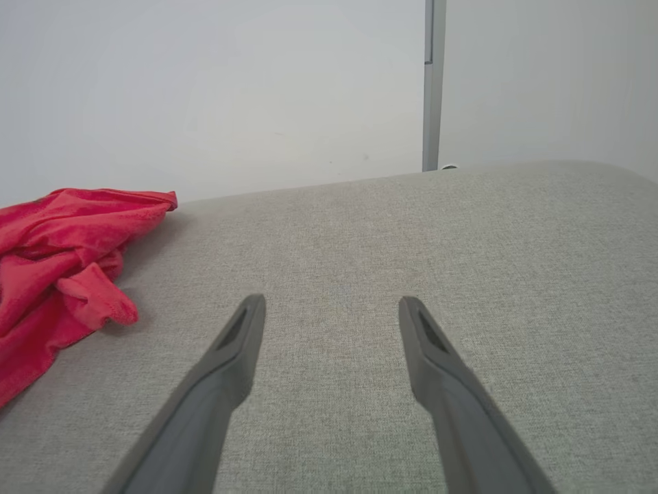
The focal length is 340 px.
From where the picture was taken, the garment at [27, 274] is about 21.8 cm away.
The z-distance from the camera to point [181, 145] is 59.6 cm.
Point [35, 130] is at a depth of 57.7 cm.
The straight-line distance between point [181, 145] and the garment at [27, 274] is 43.2 cm.
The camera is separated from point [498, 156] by 67.8 cm.
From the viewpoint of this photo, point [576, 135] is 64.5 cm away.
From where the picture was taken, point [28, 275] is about 21.7 cm away.
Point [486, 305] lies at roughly 21.7 cm from the camera.
